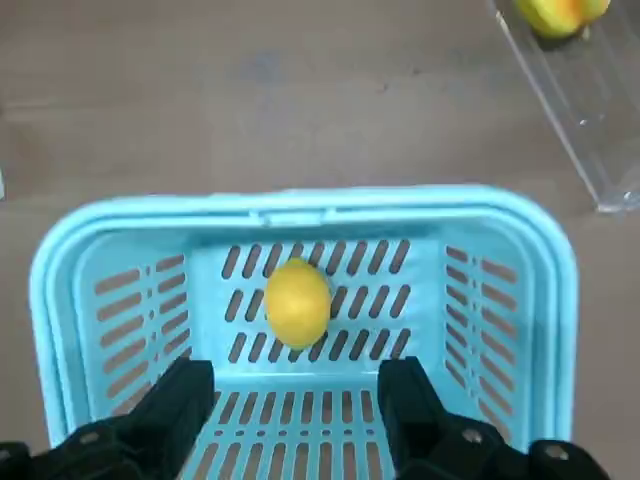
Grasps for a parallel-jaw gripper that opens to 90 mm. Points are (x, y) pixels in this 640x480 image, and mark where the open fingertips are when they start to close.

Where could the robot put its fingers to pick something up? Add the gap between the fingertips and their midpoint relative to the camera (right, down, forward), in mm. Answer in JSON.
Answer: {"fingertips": [[265, 269], [329, 333]], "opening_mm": 89, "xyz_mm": [-25, 57, 380]}

